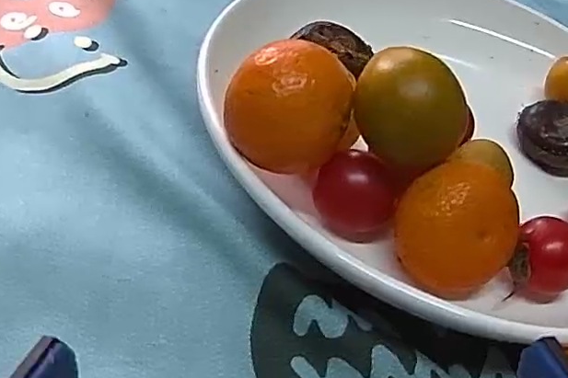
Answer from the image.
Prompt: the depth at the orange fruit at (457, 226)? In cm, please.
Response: Its depth is about 17.4 cm.

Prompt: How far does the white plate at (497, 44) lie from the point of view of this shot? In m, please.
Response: About 0.333 m.

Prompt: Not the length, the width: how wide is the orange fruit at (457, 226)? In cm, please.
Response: 4.5 cm wide.

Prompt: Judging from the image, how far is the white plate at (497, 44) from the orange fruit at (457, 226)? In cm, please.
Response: About 20.3 cm.

